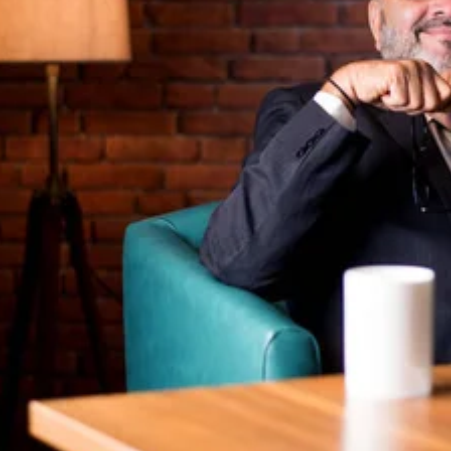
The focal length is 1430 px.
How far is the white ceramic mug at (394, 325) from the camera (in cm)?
136.5
